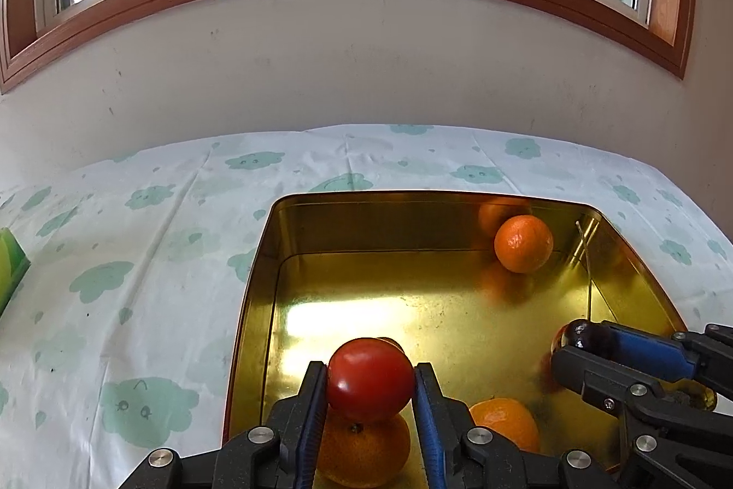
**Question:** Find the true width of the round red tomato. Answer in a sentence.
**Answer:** The real-world width of the round red tomato is close to 2.8 centimetres.

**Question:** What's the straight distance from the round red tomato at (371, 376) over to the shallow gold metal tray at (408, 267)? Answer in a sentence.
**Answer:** Between the round red tomato at (371, 376) and the shallow gold metal tray at (408, 267), the distance is 13.4 centimetres.

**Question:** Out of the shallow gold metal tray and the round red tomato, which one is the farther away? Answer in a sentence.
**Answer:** Of the shallow gold metal tray and the round red tomato, the camera is farther from the shallow gold metal tray.

